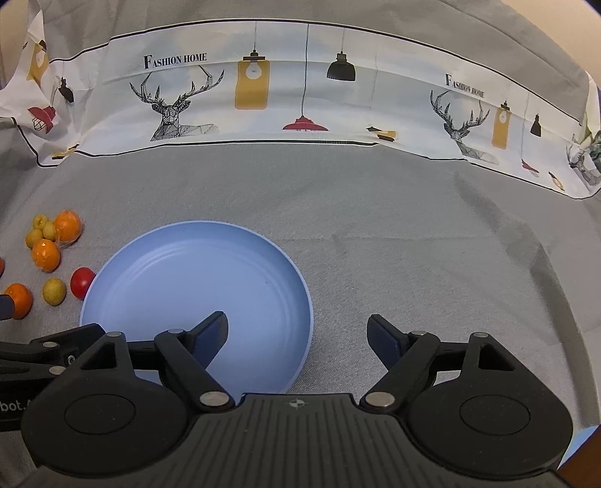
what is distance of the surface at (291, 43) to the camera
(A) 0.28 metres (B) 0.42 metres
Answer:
B
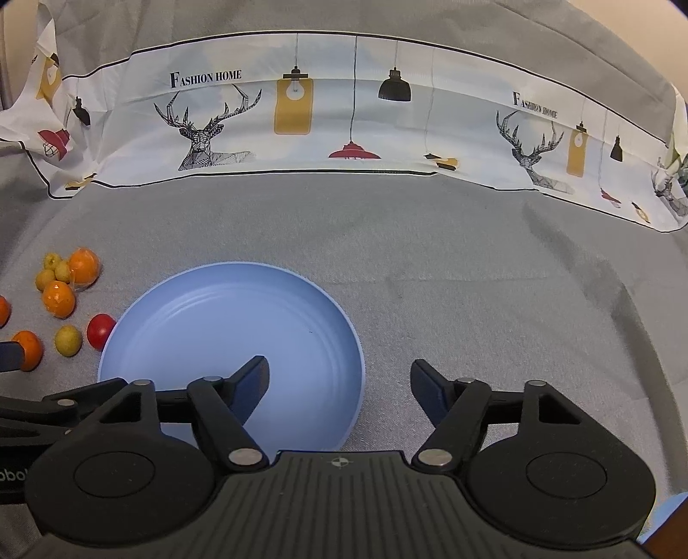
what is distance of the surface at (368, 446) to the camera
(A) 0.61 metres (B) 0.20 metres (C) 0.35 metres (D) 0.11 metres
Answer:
B
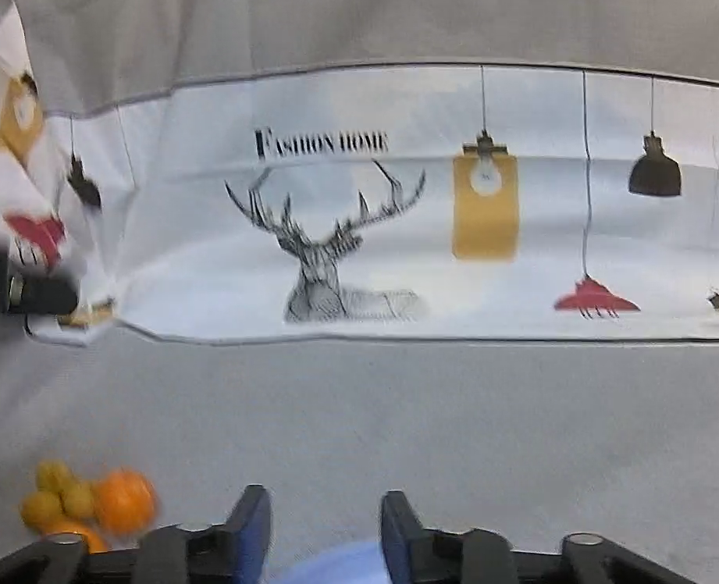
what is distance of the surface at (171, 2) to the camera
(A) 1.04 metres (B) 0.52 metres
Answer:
B
